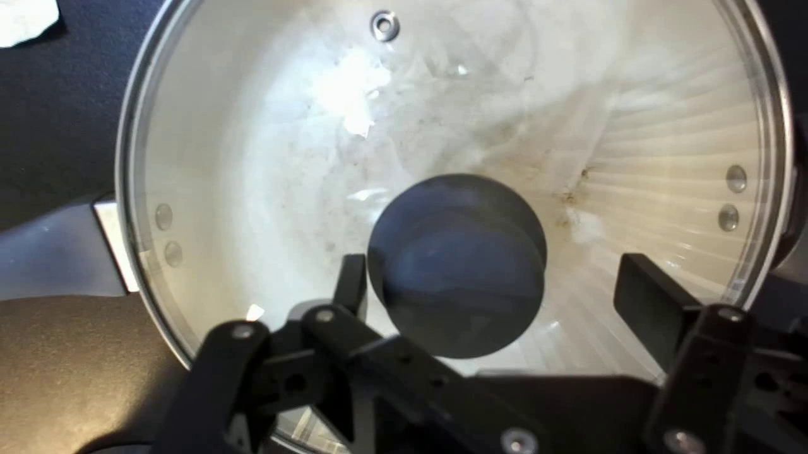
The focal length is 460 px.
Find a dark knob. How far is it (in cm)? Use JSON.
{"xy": [457, 265], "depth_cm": 15.3}
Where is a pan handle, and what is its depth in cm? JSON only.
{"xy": [59, 252], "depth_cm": 20.9}
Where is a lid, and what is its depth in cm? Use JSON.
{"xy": [451, 149], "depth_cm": 25.0}
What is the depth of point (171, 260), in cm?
21.6
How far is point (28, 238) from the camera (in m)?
0.204
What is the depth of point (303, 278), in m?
0.267
